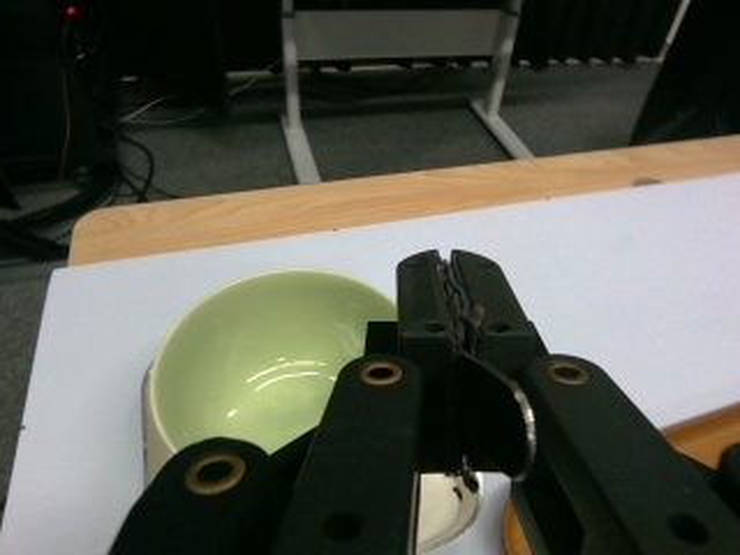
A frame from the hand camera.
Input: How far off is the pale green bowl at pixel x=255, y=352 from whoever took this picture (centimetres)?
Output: ~27.3 centimetres.
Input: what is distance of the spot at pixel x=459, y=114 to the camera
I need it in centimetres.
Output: ~185.2 centimetres.
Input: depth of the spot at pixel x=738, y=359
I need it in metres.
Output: ~0.323 metres.
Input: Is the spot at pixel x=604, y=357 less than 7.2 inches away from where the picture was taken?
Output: No.
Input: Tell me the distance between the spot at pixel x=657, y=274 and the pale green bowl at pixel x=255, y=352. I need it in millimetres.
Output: ~310 millimetres.
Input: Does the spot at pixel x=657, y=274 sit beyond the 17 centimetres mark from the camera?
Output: Yes.
